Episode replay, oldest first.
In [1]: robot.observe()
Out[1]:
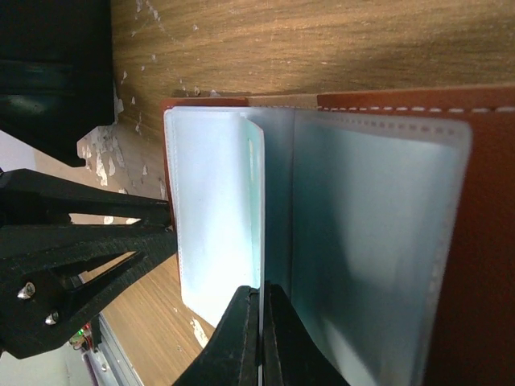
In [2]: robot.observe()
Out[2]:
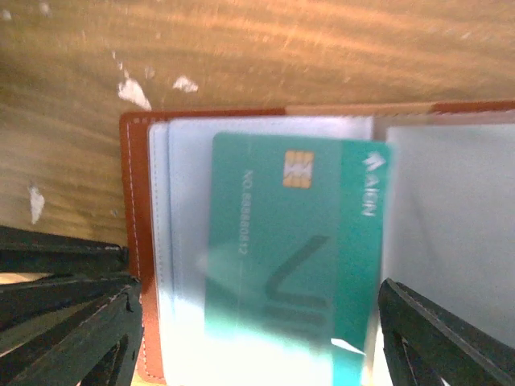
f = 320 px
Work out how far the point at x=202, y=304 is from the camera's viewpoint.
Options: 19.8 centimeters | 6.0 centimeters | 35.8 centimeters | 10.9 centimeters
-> 10.9 centimeters
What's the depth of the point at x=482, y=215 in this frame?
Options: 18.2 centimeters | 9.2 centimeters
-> 9.2 centimeters
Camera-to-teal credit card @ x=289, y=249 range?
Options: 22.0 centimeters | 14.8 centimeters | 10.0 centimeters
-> 10.0 centimeters
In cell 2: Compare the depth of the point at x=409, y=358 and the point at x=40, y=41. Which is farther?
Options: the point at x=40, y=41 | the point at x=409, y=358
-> the point at x=40, y=41
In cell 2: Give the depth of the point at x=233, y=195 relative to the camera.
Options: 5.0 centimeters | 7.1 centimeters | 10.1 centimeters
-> 10.1 centimeters
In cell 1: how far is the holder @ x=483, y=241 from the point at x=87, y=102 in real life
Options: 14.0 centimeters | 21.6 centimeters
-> 21.6 centimeters
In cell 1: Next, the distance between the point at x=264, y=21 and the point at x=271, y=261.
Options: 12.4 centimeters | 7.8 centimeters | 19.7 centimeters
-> 7.8 centimeters
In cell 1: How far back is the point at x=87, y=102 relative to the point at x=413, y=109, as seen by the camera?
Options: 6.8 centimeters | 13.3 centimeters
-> 13.3 centimeters
